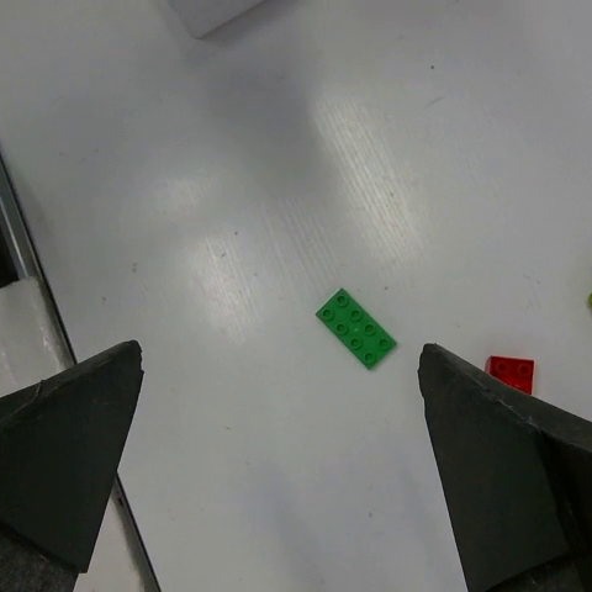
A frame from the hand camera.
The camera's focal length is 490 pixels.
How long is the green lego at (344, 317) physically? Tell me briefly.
About 6.5cm.
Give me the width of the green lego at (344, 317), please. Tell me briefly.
Somewhere near 3.1cm.
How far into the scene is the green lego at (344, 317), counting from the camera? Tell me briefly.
Depth: 39.6cm.
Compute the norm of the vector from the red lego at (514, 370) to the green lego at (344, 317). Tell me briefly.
Just about 13.5cm.
